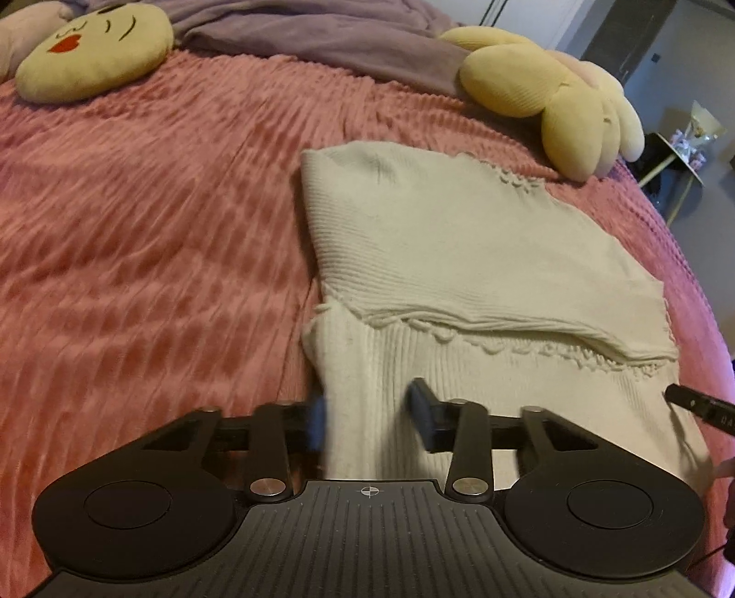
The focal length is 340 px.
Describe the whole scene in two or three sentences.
A cream knit garment lies partly folded on a ribbed pink bedspread, with a black gripper in front of it at the bottom of the view. Behind it are a yellow pillow with a face, a rumpled greyish-purple cloth and a yellow plush with rounded lobes. A small table stands in the background on the right.
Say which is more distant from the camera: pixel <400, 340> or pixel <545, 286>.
pixel <545, 286>
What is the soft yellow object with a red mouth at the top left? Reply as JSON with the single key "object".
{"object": "pillow"}
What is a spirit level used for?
It is used to check whether a surface is perfectly horizontal or vertical.
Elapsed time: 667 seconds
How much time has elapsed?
667 seconds
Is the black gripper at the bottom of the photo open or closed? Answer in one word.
Open
